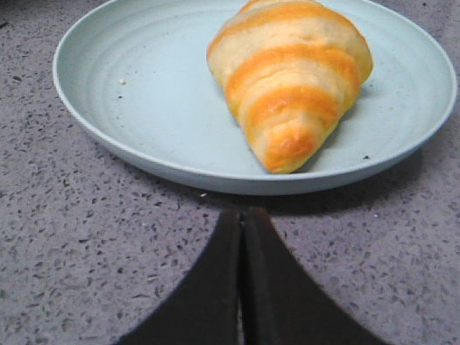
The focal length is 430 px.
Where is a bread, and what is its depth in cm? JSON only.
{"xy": [290, 75], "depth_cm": 18.8}
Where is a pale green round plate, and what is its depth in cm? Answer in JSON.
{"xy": [121, 83], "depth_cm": 23.6}
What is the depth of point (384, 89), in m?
0.240
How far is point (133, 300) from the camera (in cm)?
14.2
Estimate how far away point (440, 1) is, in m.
0.356
